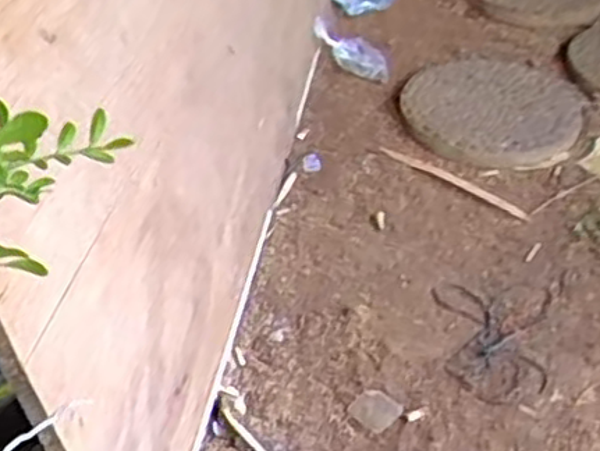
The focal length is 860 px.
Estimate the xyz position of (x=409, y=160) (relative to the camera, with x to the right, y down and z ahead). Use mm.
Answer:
(172, -101, 1353)

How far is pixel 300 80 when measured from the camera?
1410 millimetres

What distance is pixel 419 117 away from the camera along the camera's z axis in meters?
1.405

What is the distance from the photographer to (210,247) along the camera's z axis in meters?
1.017

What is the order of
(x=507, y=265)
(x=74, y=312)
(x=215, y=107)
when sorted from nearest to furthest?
(x=74, y=312) → (x=215, y=107) → (x=507, y=265)

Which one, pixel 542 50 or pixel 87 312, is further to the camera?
pixel 542 50

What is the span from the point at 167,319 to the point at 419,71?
0.779m

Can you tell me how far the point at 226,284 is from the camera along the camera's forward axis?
1067mm

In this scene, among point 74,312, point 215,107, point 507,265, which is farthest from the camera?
point 507,265

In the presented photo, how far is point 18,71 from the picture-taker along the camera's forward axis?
58.3cm

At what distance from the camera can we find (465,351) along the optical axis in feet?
3.593

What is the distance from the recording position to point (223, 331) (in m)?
1.057

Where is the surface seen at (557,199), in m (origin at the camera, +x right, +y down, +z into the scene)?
(0.376, -0.038, 1.270)

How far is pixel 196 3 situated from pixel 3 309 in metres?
0.498

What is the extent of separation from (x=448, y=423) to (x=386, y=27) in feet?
2.767

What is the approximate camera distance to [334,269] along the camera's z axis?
1207mm

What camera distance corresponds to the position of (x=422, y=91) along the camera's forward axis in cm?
144.3

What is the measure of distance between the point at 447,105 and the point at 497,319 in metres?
0.427

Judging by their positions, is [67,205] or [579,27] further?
[579,27]

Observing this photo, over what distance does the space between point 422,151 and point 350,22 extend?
0.386 meters

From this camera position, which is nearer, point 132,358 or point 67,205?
point 67,205

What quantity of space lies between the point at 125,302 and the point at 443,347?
1.563 ft

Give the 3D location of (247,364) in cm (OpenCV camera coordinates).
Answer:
(-6.8, 17.7, 110.8)
